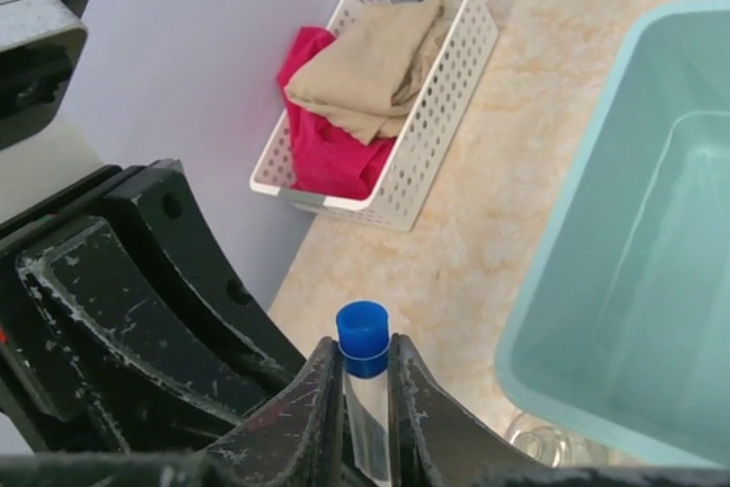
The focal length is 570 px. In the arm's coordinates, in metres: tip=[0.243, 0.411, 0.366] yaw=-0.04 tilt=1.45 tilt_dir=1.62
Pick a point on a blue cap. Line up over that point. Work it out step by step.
Blue cap: at (363, 315)
Going straight down, the gripper lands at: (369, 348)
Offset right in the picture ≈ 0.008 m
Offset up in the picture ≈ 0.002 m
Picture right, in the arm's axes = (cos(yaw), sin(yaw)) = (cos(-0.04), sin(-0.04)) = (0.999, -0.040)
Picture up, in the arm's axes = (-sin(yaw), cos(yaw)) = (0.040, 0.999)
Move = offset right × picture right + offset up × picture up = 0.008 × (0.999, -0.040) + 0.002 × (0.040, 0.999) = (0.008, 0.002) m
Target = tip + move = (0.243, 0.411) + (0.008, 0.002) = (0.251, 0.413) m
Length of the move = √(0.008² + 0.002²) = 0.008 m
Lined up to begin with (within 0.02 m)? 0.008 < 0.02, so yes
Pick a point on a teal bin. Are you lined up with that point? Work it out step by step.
Teal bin: at (722, 339)
Going straight down, the gripper lands at: (369, 348)
Offset right in the picture ≈ 0.081 m
Offset up in the picture ≈ 0.112 m
Picture right, in the arm's axes = (cos(yaw), sin(yaw)) = (cos(-0.04), sin(-0.04)) = (0.999, -0.040)
Picture up, in the arm's axes = (-sin(yaw), cos(yaw)) = (0.040, 0.999)
Move = offset right × picture right + offset up × picture up = 0.081 × (0.999, -0.040) + 0.112 × (0.040, 0.999) = (0.085, 0.109) m
Target = tip + move = (0.243, 0.411) + (0.085, 0.109) = (0.328, 0.520) m
Length of the move = √(0.085² + 0.109²) = 0.138 m
Lined up (within 0.02 m)? 0.138 ≥ 0.02, so no
